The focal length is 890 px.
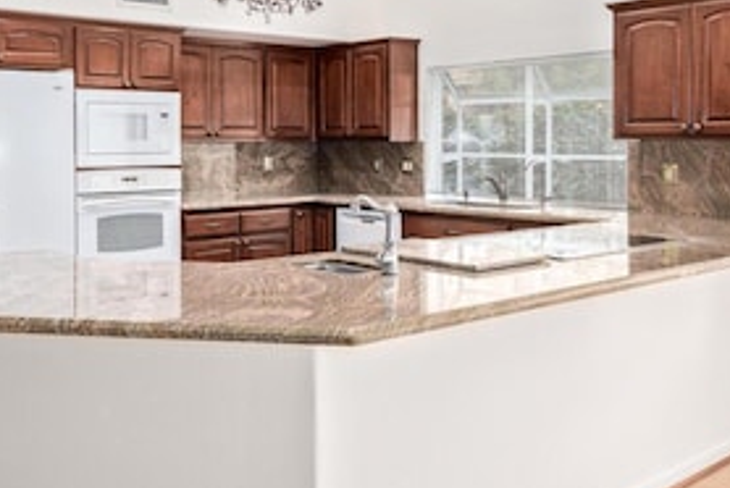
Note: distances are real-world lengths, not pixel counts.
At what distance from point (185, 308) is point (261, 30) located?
13.8 ft

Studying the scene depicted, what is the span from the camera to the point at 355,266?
2952 mm

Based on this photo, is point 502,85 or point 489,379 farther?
point 502,85

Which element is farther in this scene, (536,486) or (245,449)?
(536,486)

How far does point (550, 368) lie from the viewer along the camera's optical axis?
3.00 m

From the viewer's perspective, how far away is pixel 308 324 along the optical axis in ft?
6.73

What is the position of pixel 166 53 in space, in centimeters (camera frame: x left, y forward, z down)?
(126, 545, -121)

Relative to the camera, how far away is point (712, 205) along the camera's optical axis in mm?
5293

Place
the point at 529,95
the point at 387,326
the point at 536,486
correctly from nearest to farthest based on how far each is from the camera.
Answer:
the point at 387,326 < the point at 536,486 < the point at 529,95

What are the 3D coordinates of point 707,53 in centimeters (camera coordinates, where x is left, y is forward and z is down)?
(-170, 480, -98)

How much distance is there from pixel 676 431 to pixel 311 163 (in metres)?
4.04

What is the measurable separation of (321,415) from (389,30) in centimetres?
491

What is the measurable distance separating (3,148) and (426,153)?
10.6 feet

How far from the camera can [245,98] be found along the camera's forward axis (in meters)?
6.45

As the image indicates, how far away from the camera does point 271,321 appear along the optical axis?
6.73 ft

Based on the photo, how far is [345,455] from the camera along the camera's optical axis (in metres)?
2.28

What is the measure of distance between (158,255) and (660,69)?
302 centimetres

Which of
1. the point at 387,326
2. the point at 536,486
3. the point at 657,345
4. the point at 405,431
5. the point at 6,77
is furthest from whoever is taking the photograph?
the point at 6,77

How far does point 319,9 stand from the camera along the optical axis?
632 cm

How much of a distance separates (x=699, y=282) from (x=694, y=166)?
5.57 feet

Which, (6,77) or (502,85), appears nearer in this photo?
(6,77)

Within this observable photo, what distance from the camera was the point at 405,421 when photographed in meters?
2.46

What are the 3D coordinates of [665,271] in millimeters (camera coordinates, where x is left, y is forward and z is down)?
(-930, 3075, 72)
